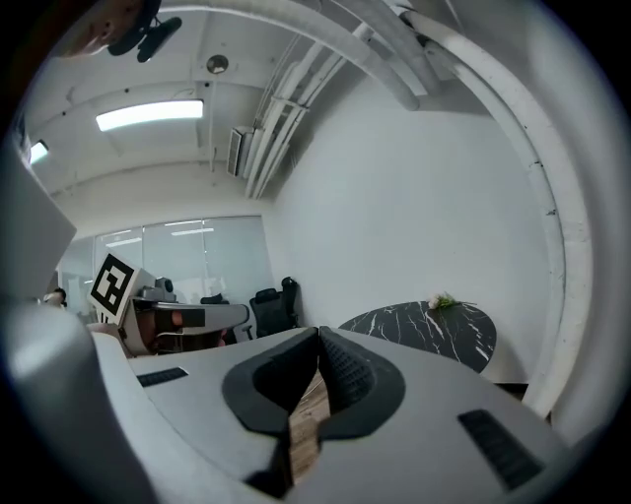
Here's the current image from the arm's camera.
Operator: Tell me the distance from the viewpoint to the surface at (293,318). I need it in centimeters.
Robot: Somewhere near 181.8 cm.
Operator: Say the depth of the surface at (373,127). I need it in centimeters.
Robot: Around 104.6 cm.
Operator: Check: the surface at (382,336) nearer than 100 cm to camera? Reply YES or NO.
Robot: YES
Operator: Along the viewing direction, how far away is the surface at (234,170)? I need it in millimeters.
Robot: Maybe 2243 mm.
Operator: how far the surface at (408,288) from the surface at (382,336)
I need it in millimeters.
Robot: Roughly 540 mm in a straight line.
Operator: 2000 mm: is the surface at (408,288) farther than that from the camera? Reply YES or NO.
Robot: NO
